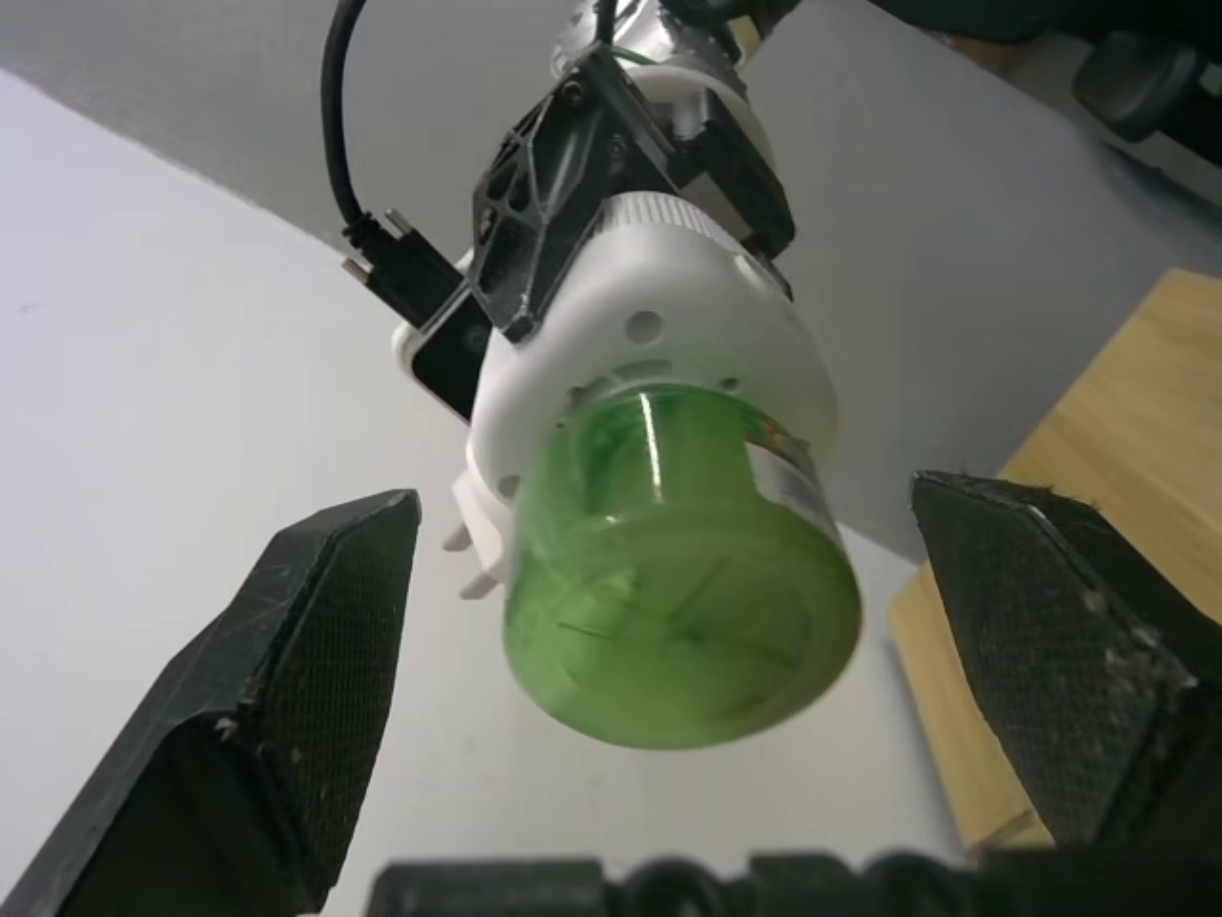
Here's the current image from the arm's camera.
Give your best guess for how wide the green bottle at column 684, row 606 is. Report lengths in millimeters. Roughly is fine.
45 millimetres

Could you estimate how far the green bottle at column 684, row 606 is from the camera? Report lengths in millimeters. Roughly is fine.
93 millimetres

